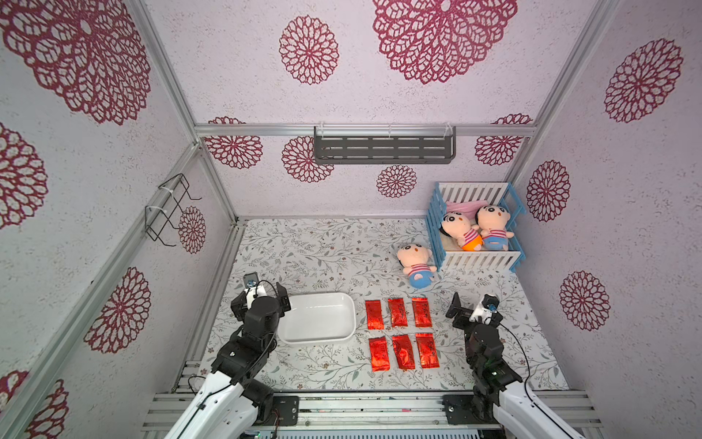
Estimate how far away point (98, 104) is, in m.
0.60
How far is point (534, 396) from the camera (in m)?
0.57
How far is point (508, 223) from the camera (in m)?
1.04
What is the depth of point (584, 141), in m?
0.79
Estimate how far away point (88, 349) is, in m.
0.59
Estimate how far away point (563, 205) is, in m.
0.87
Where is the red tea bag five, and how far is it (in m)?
(379, 352), 0.848 m
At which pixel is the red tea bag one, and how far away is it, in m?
(374, 313), 0.938 m
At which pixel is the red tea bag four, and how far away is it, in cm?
(405, 354), 84.7 cm
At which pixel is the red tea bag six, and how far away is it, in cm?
(429, 358), 84.5 cm
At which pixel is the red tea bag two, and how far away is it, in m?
(397, 307), 0.937 m
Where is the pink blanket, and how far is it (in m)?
(471, 209), 1.119 m
